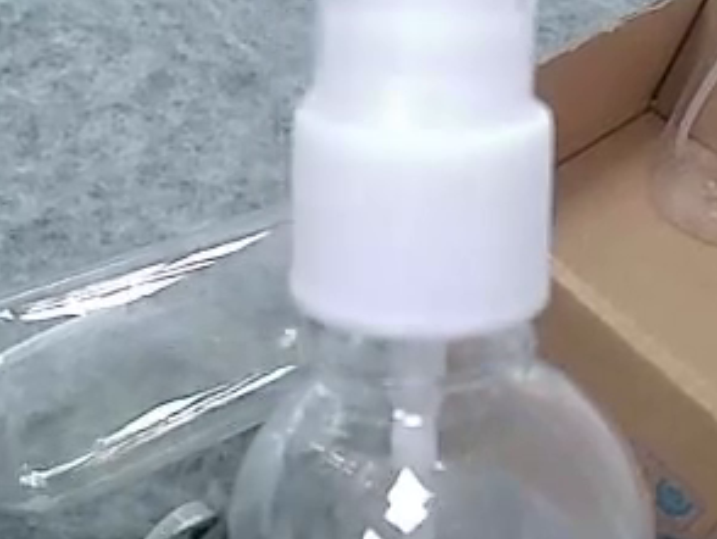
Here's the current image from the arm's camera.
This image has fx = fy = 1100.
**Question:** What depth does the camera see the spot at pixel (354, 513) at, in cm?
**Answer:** It's 11.2 cm away.

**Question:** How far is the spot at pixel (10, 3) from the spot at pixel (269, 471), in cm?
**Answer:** About 25.6 cm.

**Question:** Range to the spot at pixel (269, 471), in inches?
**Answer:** I'd estimate 4.8 in.

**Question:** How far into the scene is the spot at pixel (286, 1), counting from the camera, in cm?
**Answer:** Depth: 37.2 cm.

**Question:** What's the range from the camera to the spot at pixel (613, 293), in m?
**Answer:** It's roughly 0.324 m from the lens.

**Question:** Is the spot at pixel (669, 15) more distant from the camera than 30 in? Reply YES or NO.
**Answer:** NO

